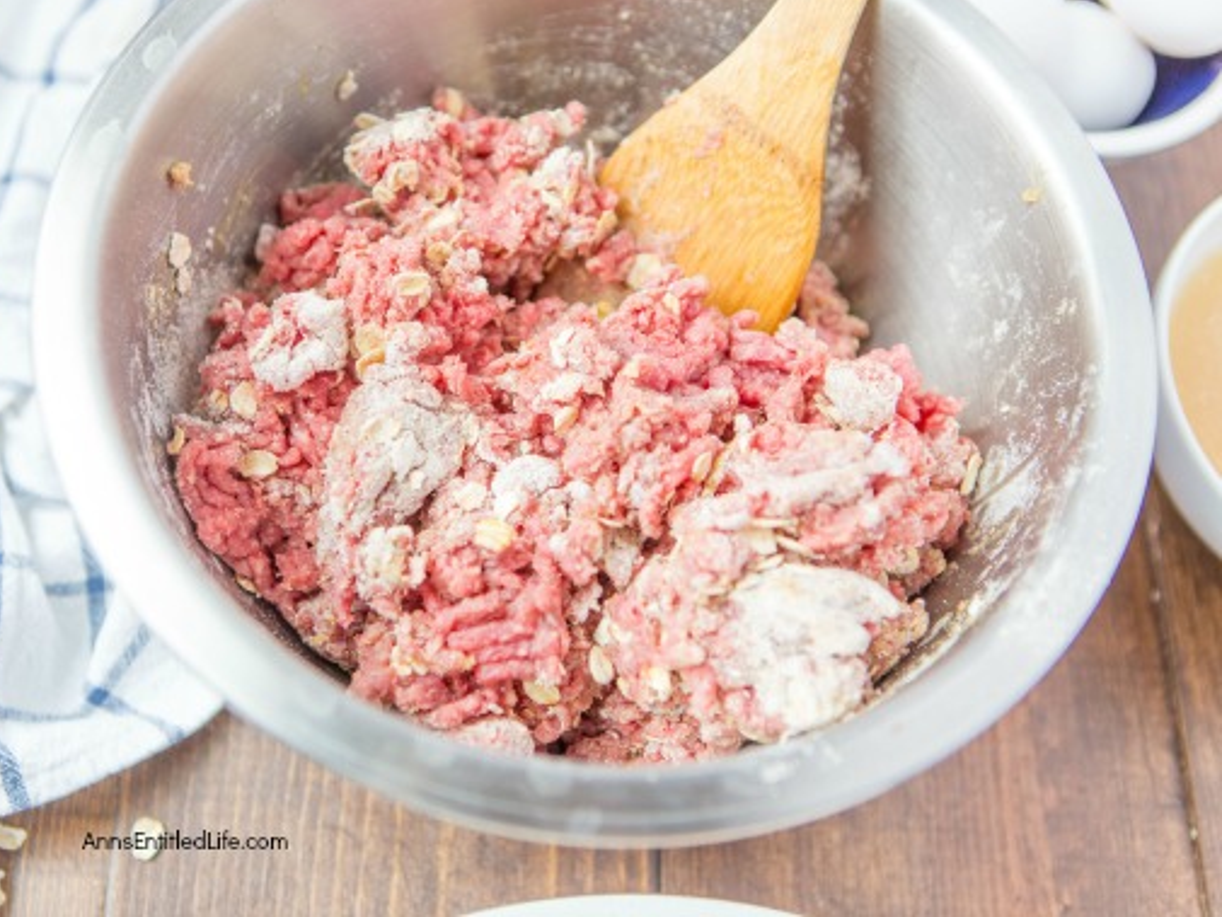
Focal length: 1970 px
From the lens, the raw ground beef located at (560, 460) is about 479 mm away.
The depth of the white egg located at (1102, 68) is 559 mm.
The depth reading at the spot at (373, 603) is 471 mm.
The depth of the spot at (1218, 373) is 540 mm.
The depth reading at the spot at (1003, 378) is 496 mm.
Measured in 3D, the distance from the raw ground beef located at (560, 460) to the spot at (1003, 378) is 115 mm.
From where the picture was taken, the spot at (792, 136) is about 501 mm away.
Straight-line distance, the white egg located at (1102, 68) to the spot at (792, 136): 116 mm.
